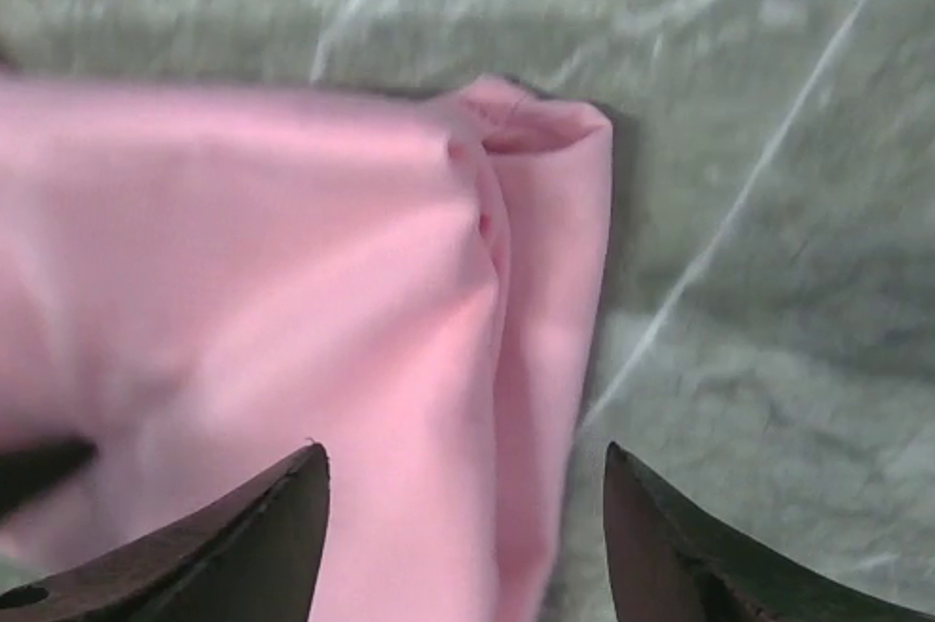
From the end effector fingertips to the cloth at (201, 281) it is 109 millimetres.
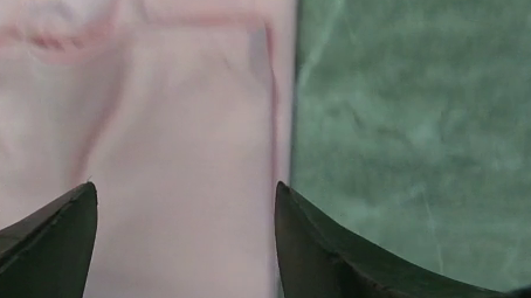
From the end effector fingertips to the cloth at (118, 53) it is 154 millimetres.
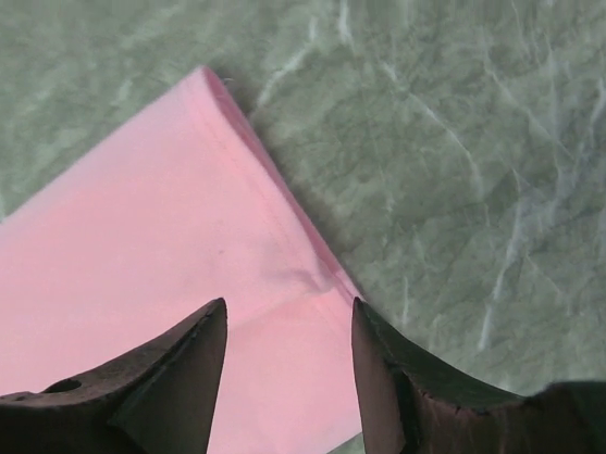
From the end effector fingertips to the cloth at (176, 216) it is 120 millimetres.
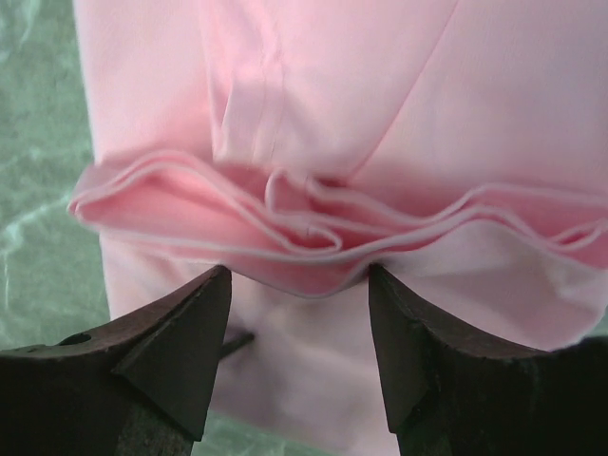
From the end effector fingertips to the cloth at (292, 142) it is 51 millimetres.
